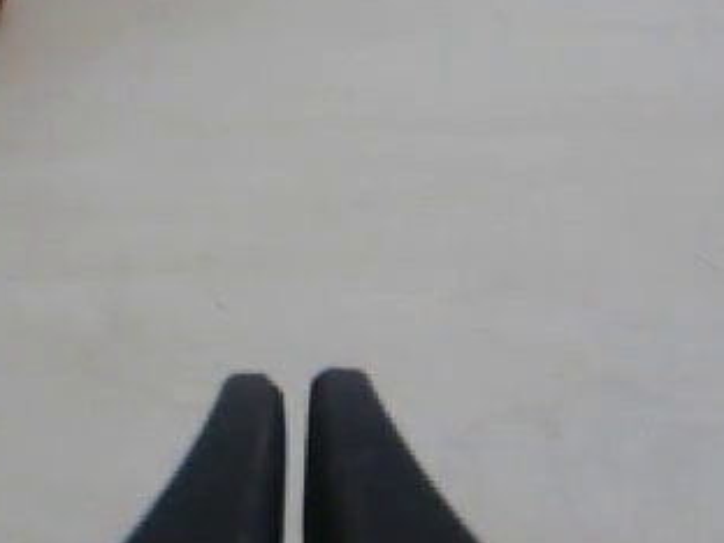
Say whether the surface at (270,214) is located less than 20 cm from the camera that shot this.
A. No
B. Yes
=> A
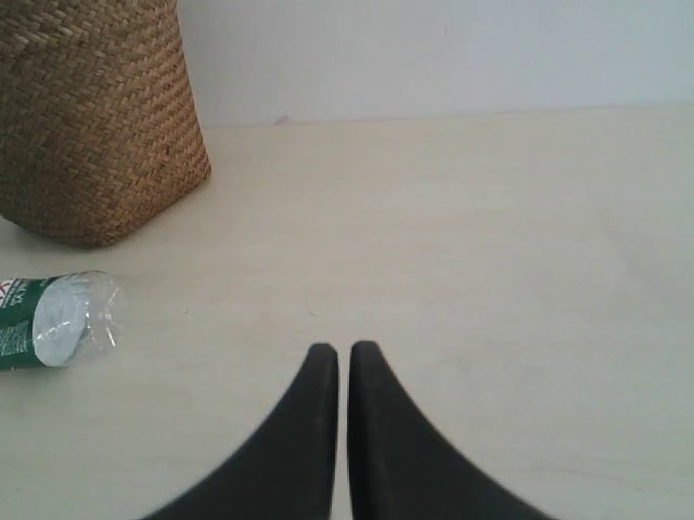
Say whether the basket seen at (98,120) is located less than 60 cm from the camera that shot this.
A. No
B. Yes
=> B
